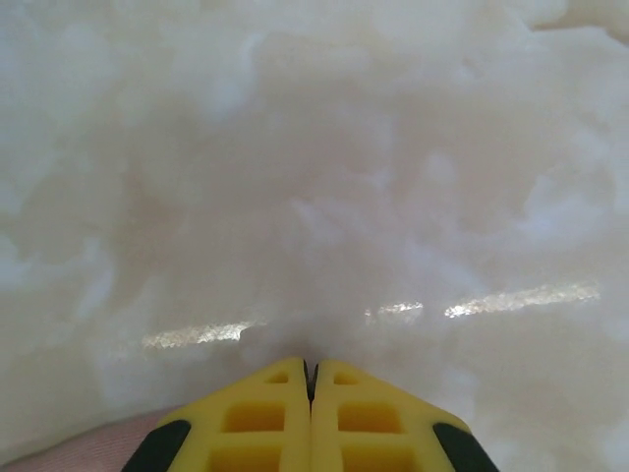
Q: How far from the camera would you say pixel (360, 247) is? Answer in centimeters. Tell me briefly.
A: It's 9.9 cm away.
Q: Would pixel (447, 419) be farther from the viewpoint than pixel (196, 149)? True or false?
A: false
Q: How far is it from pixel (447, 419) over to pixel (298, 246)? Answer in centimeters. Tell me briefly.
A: Around 5.2 cm, point to point.
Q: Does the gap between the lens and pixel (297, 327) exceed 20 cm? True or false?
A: false
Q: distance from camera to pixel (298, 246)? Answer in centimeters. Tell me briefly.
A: About 10.0 cm.
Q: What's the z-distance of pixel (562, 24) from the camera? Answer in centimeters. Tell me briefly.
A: 10.1 cm or so.
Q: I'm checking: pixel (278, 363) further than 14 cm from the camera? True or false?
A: false
